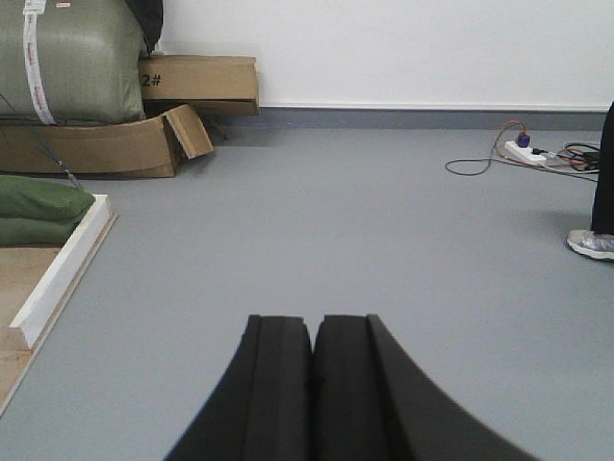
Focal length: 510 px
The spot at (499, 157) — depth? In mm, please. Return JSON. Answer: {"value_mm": 2345}
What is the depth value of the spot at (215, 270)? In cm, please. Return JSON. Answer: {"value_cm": 162.6}
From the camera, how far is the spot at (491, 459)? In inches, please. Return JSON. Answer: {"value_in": 3.1}
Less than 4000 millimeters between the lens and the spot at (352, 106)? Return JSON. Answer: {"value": true}
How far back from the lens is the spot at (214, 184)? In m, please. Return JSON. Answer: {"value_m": 2.097}
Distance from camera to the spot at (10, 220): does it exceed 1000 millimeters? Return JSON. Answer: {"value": true}
